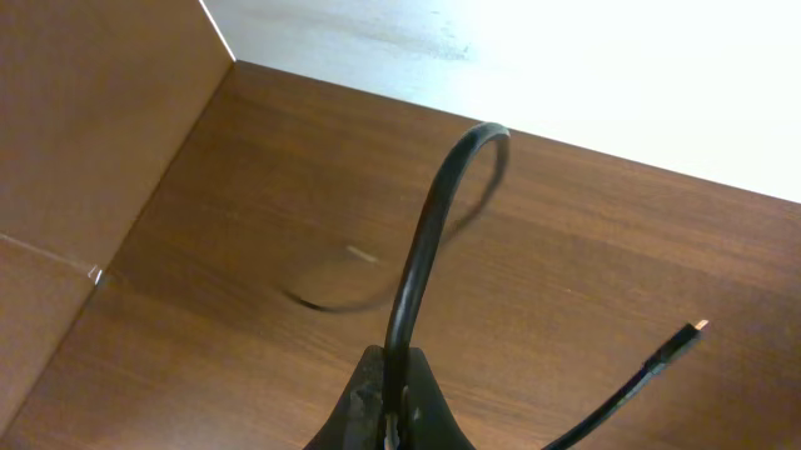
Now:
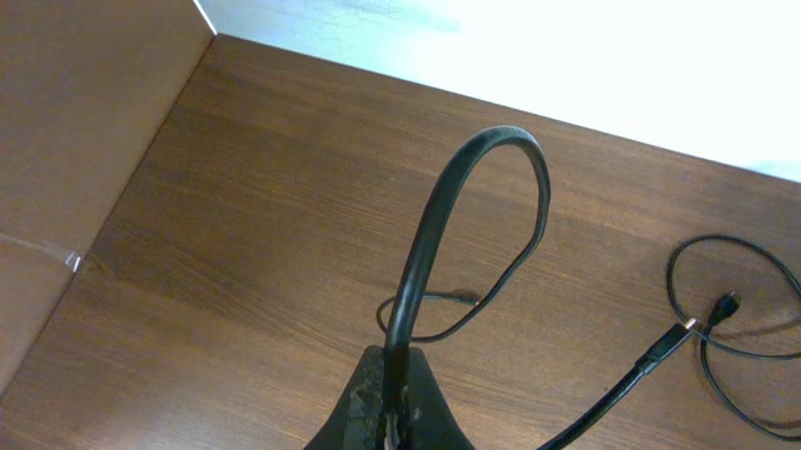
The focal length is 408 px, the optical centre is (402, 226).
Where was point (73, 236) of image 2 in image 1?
[95, 250]
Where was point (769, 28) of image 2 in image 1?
[755, 57]
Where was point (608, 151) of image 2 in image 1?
[610, 172]
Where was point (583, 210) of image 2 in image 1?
[586, 228]
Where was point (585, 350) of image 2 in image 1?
[590, 365]
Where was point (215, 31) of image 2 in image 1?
[235, 59]
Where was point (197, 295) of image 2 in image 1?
[212, 308]
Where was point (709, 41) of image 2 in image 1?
[700, 69]
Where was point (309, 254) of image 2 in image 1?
[322, 269]
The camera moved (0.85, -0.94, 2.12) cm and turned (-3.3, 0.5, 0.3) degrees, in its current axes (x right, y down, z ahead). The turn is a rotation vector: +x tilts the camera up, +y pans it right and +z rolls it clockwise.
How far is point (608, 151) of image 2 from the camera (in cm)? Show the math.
In image 1: (610, 172)
Lens distortion: small
Without the rotation = (610, 172) rotated by (3.3, -0.5, -0.3) degrees = (607, 147)
Parallax in y = 147 - 151 = -4 px, too small to triangulate
Estimated depth ≈ 59.6 cm
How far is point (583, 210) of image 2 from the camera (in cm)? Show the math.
In image 1: (586, 228)
Lens distortion: small
Without the rotation = (586, 228) rotated by (3.3, -0.5, -0.3) degrees = (582, 204)
Parallax in y = 204 - 210 = -6 px, too small to triangulate
Estimated depth ≈ 56.7 cm
